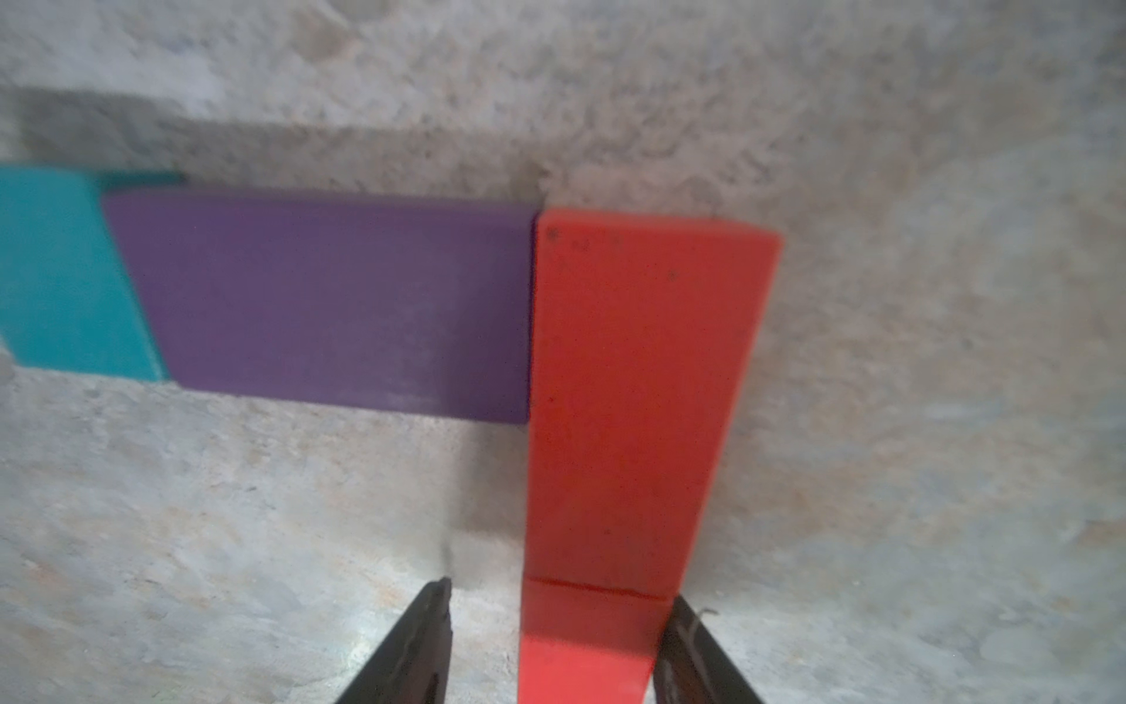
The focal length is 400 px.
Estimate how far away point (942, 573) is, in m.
0.085
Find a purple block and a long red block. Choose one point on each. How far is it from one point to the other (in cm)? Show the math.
Purple block: at (361, 301), depth ≈ 5.6 cm
Long red block: at (588, 634), depth ≈ 8.2 cm
Difference in the image plane ≈ 6.9 cm
Depth difference = 8.2 − 5.6 = 2.6 cm
Straight-line distance = √(difference in the image plane² + depth difference²) = √(6.9² + 2.6²) = 7.4 cm
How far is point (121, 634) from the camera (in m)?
0.140
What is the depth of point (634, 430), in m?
0.060
